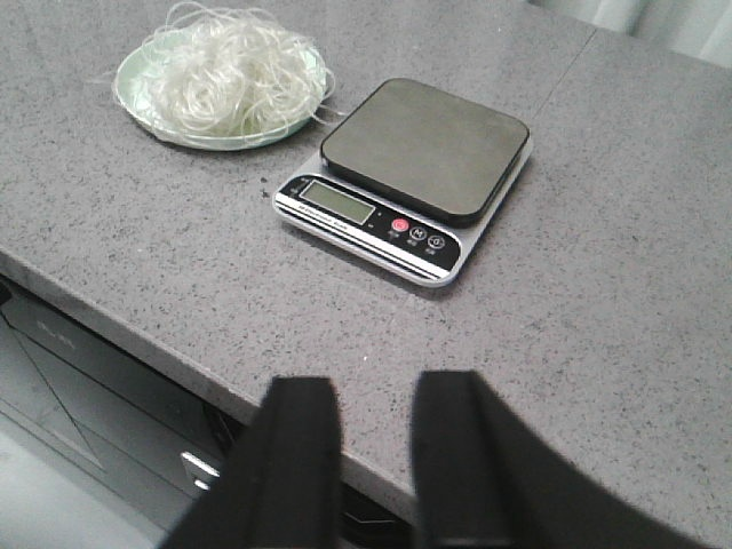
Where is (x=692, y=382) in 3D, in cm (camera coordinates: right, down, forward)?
(21.3, 7.8, 36.6)

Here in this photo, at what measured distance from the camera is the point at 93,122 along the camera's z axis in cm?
48.3

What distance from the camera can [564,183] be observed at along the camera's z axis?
0.489m

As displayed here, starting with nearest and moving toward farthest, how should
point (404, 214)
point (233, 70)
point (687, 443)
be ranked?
1. point (687, 443)
2. point (404, 214)
3. point (233, 70)

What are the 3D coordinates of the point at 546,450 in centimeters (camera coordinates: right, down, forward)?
(2.7, 2.8, 8.3)

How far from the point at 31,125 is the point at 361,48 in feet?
1.077

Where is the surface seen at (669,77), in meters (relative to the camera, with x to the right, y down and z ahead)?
(0.342, -0.205, 0.632)

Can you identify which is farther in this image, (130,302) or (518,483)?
(130,302)

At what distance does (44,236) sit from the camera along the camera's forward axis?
0.396 meters

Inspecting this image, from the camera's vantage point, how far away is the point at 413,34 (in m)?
0.641

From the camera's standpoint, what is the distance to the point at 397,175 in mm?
419

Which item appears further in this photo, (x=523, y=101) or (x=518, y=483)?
(x=523, y=101)

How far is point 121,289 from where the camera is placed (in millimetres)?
371

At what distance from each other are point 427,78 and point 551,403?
1.200 feet

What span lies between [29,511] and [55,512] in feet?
0.159

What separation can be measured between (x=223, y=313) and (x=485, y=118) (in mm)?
272

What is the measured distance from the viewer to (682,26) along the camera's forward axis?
2.219ft

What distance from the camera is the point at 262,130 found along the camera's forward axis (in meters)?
0.463

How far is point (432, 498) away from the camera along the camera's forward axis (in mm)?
76

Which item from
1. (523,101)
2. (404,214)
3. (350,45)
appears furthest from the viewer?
(350,45)

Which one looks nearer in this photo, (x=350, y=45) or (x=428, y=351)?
(x=428, y=351)

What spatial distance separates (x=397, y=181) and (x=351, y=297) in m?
0.096

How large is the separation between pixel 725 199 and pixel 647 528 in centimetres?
52.1
